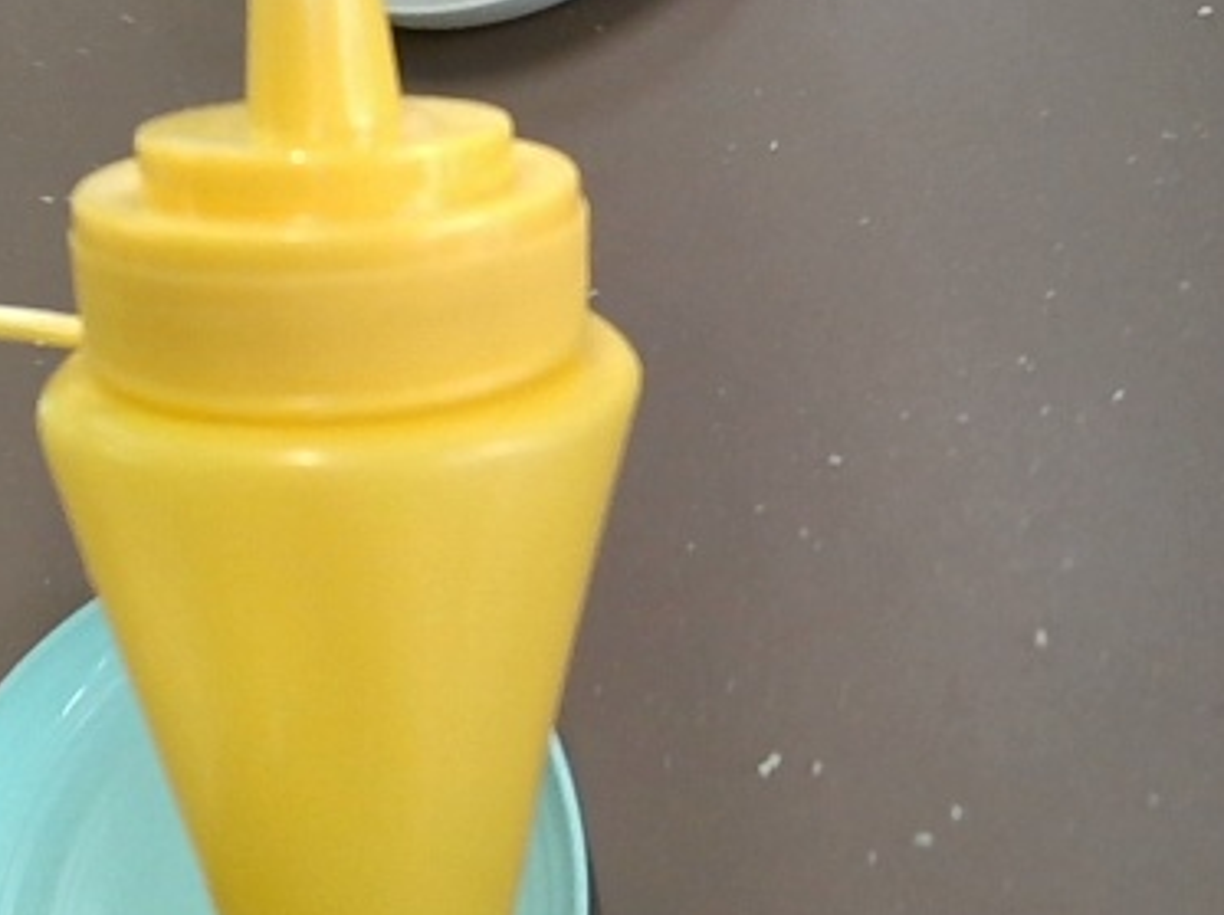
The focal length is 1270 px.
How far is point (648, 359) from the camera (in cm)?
37.1
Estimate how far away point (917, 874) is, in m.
0.29
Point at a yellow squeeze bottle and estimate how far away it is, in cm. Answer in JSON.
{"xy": [339, 411], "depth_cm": 8.3}
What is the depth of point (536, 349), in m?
0.09
